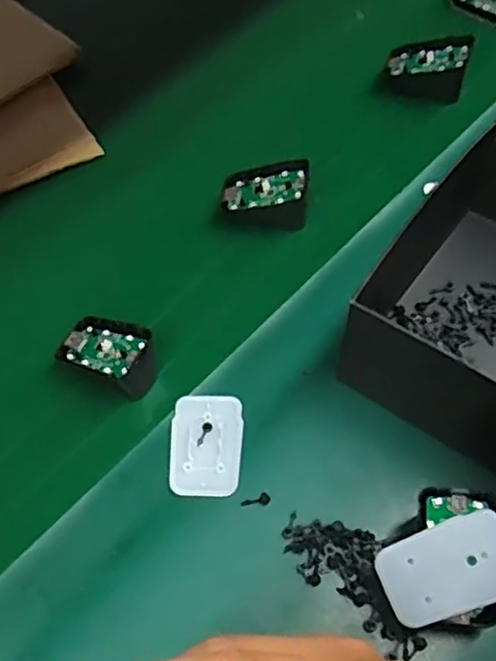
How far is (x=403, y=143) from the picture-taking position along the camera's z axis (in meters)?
0.568

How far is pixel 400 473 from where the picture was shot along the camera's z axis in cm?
39.3

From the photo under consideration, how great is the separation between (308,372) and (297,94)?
0.282 m

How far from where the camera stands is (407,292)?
46.7 cm

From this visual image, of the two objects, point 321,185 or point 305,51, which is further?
point 305,51

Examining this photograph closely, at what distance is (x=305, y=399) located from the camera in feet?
1.390

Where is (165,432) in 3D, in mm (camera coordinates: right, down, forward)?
(-53, 66, 415)

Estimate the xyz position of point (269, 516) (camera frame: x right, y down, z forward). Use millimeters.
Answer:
(13, 111, 383)

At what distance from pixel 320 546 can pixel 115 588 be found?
0.120 meters

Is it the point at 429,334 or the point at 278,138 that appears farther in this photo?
the point at 278,138

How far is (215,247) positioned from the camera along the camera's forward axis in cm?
51.0

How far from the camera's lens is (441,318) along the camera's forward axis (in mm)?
457

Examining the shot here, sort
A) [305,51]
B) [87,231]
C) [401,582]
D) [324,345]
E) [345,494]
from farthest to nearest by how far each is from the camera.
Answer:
[305,51] > [87,231] > [324,345] > [345,494] > [401,582]

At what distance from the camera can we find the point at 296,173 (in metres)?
0.510

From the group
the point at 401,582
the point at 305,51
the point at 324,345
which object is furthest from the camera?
the point at 305,51

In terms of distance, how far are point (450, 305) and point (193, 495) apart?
220mm

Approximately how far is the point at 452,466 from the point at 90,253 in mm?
310

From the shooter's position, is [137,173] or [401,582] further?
[137,173]

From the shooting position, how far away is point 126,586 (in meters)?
0.359

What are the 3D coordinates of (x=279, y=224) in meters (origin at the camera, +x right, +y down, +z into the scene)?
(0.024, -0.080, 0.512)

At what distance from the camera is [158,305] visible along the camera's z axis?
0.486m

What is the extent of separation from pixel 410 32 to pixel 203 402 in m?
0.419

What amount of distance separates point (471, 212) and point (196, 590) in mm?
337
